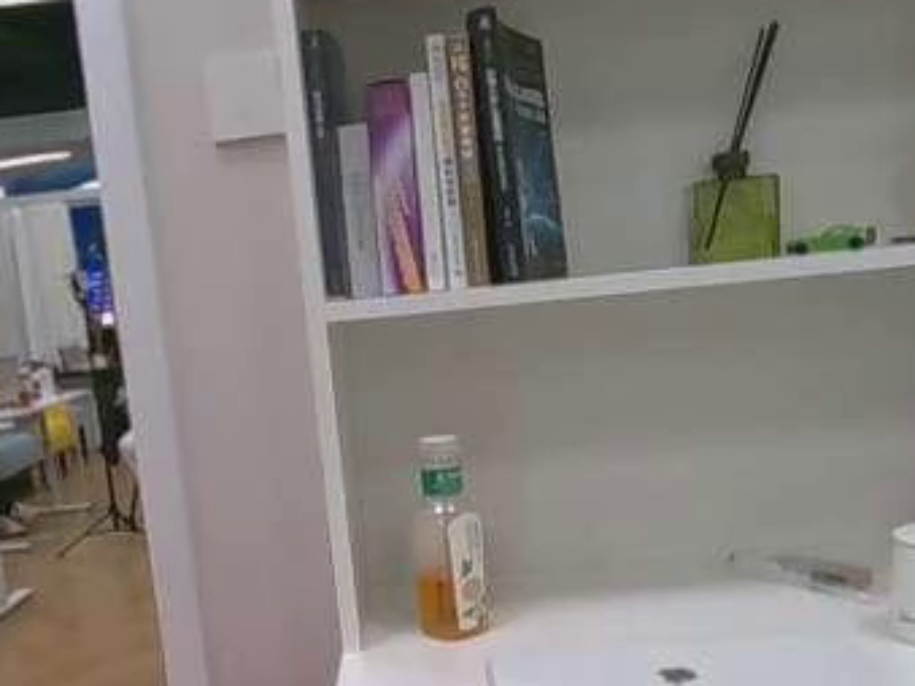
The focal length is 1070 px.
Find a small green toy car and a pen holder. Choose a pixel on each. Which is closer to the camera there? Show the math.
Small green toy car: pixel (840, 236), depth ~ 95.4 cm
Pen holder: pixel (751, 220), depth ~ 113.3 cm
Comparison: 95.4 < 113.3
Closer to the camera: small green toy car
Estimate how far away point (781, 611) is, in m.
1.038
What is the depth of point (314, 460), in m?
1.241
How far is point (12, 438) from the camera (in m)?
5.513
